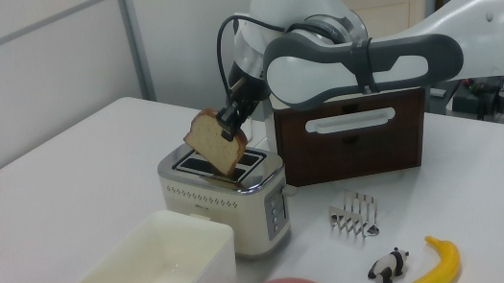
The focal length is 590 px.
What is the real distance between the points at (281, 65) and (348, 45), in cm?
8.8
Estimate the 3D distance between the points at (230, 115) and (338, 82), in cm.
27.6
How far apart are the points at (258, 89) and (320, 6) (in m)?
0.18
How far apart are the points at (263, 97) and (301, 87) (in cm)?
20.4
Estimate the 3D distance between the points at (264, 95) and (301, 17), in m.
0.17
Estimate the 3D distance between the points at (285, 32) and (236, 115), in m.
0.21
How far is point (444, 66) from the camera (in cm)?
67.4
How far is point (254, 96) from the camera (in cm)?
93.0
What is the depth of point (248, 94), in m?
0.93
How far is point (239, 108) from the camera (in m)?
0.95
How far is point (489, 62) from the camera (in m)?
0.68
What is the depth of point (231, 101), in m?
0.95
